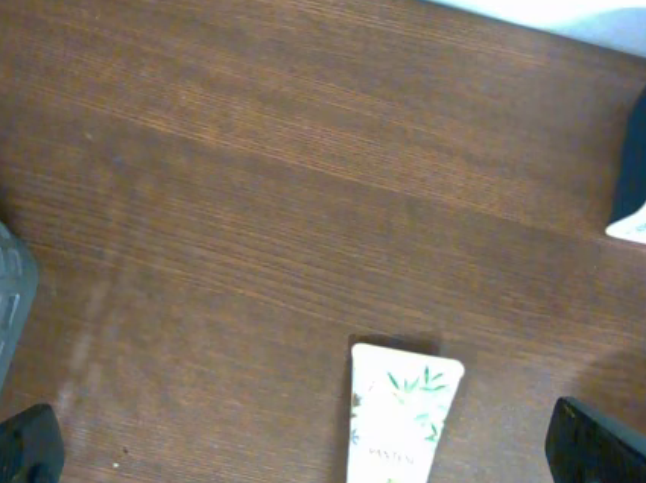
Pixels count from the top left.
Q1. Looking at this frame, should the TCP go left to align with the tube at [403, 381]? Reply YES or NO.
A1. NO.

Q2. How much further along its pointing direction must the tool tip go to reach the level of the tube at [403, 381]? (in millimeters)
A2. 192 millimeters.

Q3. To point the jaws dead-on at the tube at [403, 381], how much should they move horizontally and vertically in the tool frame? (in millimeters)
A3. 64 millimeters to the right; 153 millimeters down.

